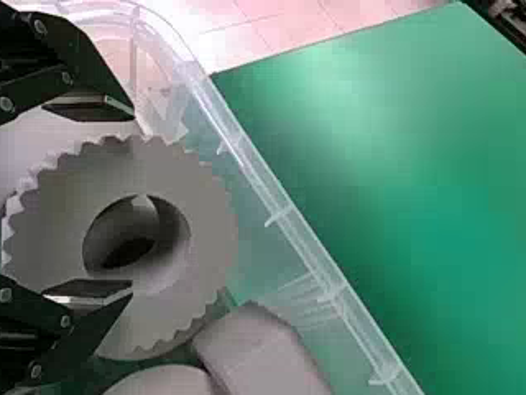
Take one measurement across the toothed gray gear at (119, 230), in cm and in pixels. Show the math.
Actual span ≈ 10.2 cm
Edge pixels: (43, 163), (205, 305)
Span in the image = √((205 − 43)² + (305 − 163)²) = 215 px
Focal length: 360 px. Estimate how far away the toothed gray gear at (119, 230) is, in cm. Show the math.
Distance = focal length × actual span / span in the image = 360 × 10.2 / 215 = 17.1 cm
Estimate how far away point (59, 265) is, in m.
0.146
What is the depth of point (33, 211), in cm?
13.9
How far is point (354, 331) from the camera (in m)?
0.174
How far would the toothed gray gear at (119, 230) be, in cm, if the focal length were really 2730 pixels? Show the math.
Distance = focal length × actual span / span in the image = 2730 × 10.2 / 215 = 129.5 cm
